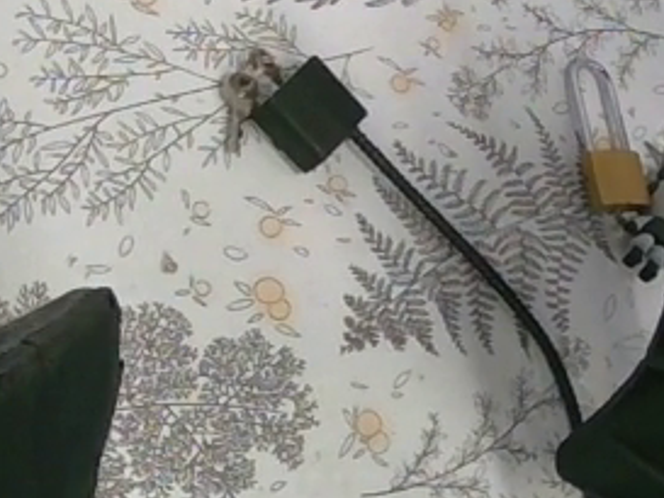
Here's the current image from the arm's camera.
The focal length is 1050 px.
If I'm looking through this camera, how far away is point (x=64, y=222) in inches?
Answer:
Point (x=64, y=222) appears at a camera distance of 14.0 inches.
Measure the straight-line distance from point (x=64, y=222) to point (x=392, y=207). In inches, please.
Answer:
Measured point to point, point (x=64, y=222) and point (x=392, y=207) are 4.9 inches apart.
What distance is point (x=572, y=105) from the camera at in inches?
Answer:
The camera sees point (x=572, y=105) at a depth of 18.4 inches.
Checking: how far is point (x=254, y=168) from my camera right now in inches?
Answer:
Point (x=254, y=168) has a depth from the camera of 15.4 inches.
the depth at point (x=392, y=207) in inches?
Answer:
Point (x=392, y=207) appears at a camera distance of 16.2 inches.
